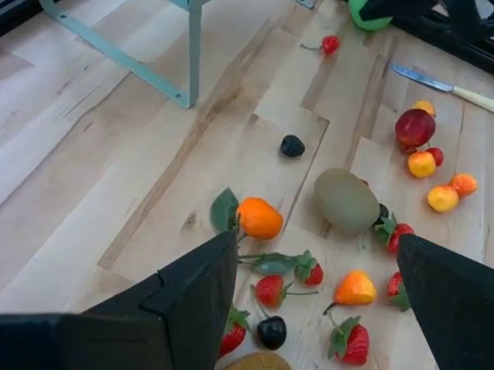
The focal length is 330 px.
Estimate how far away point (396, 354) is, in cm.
29.6
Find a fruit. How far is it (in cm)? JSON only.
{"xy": [348, 200], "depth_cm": 31.9}
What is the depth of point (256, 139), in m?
0.374
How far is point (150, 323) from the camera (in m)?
0.055
